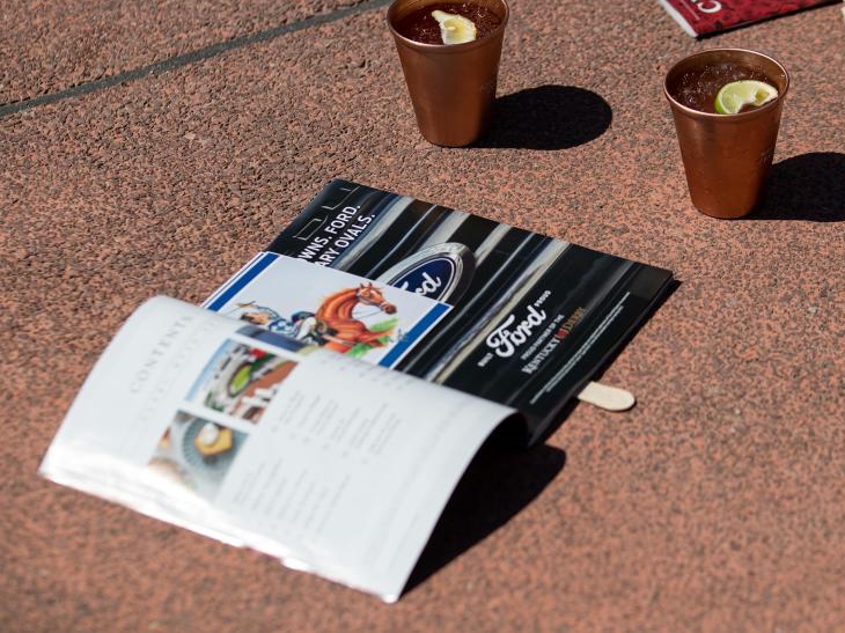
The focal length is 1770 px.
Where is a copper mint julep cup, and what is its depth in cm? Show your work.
Position in the image: (727, 137)
Edge pixels: (724, 218), (729, 49)
Apparent span = √((729 - 724)² + (218 - 49)²) = 169 px
Physical span ≈ 11.4 cm
Depth = focal length · physical span / apparent span = 1770 · 11.4 / 169 = 119.4 cm
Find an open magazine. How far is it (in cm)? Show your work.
Position in the image: (346, 380)
Edge pixels: (59, 481), (656, 269)
Apparent span = √((656 - 59)² + (481 - 269)²) = 634 px
Physical span ≈ 38.6 cm
Depth = focal length · physical span / apparent span = 1770 · 38.6 / 634 = 107.8 cm
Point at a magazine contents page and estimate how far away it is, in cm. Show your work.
Position in the image: (270, 443)
Edge pixels: (79, 398), (454, 485)
Apparent span = √((454 - 79)² + (485 - 398)²) = 385 px
Physical span ≈ 22.8 cm
Depth = focal length · physical span / apparent span = 1770 · 22.8 / 385 = 104.8 cm
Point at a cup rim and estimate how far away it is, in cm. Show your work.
Position in the image: (726, 116)
Edge pixels: (663, 91), (790, 83)
Apparent span = √((790 - 663)² + (91 - 83)²) = 127 px
Physical span ≈ 8.2 cm
Depth = focal length · physical span / apparent span = 1770 · 8.2 / 127 = 114.3 cm
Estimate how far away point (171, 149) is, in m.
1.310
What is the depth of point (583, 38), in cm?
141.9
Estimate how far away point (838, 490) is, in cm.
105.5
